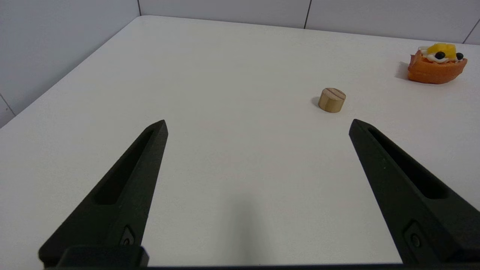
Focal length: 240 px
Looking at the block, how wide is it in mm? 32
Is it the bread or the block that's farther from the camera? bread
